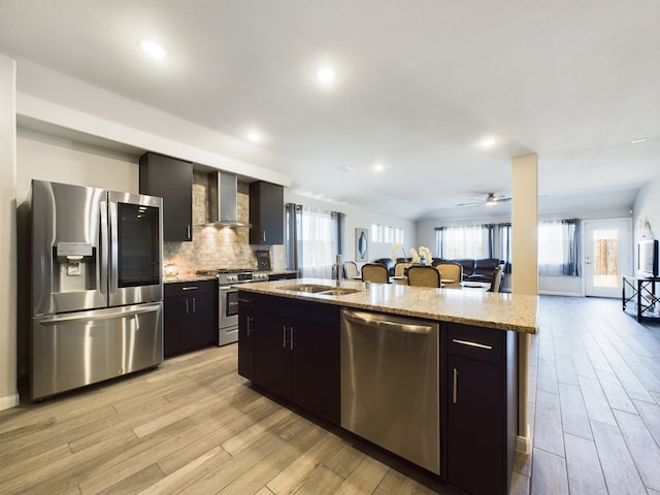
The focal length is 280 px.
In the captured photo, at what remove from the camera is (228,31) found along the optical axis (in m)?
1.89

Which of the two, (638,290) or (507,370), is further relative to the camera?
(638,290)

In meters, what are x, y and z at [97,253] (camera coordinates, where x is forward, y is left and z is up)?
(2.58, 2.14, -0.05)

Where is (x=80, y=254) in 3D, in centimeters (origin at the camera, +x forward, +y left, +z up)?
(247, 220, -6)

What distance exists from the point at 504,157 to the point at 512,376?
12.8ft

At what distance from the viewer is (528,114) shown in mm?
2982

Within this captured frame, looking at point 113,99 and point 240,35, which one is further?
point 113,99

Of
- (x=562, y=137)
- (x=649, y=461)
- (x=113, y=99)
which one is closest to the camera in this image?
(x=649, y=461)

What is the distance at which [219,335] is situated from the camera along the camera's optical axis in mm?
3729

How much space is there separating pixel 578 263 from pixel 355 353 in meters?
9.19

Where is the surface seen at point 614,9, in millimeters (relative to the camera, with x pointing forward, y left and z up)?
(1681, -1707, 1428)

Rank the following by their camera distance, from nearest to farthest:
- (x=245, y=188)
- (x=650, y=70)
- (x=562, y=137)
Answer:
(x=650, y=70) < (x=562, y=137) < (x=245, y=188)

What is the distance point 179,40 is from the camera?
77.4 inches

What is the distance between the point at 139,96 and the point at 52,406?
2.84 meters

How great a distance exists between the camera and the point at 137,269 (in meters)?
2.92

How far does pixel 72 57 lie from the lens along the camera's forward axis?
217 centimetres

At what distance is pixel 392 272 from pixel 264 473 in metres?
6.71

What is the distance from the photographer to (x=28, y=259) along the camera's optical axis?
261 centimetres

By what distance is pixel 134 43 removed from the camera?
6.59ft

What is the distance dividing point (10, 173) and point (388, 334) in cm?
324

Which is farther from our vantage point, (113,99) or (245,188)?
(245,188)

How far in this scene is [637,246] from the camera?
20.5 feet

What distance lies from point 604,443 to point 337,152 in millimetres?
4002
